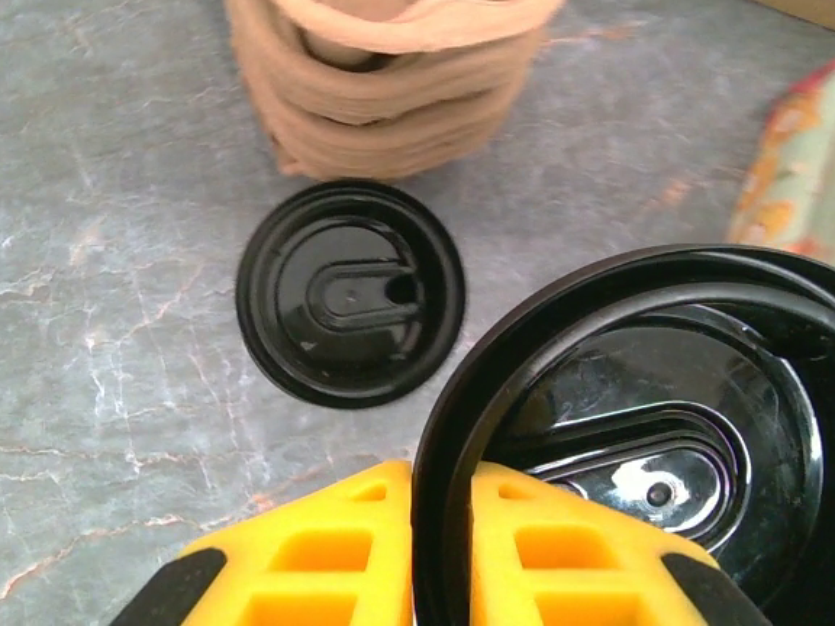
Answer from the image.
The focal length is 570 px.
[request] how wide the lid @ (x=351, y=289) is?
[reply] About 8.8cm
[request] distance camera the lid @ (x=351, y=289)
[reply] About 23.7cm
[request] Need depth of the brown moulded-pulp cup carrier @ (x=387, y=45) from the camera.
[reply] About 15.4cm
